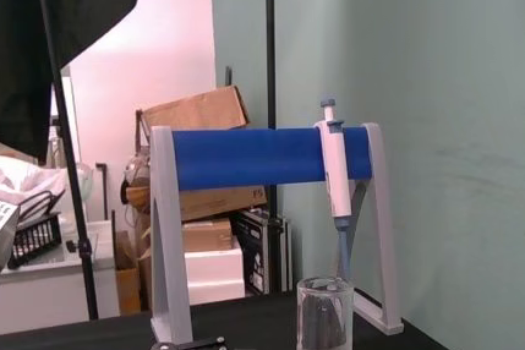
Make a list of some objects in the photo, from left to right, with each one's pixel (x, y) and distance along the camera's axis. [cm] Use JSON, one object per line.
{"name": "cardboard box", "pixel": [126, 273], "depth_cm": 210.6}
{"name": "white box", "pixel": [206, 293], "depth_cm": 171.8}
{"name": "cardboard box", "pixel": [215, 234], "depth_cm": 175.7}
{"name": "cardboard box", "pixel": [220, 108], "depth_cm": 173.6}
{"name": "white box", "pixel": [223, 266], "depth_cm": 171.3}

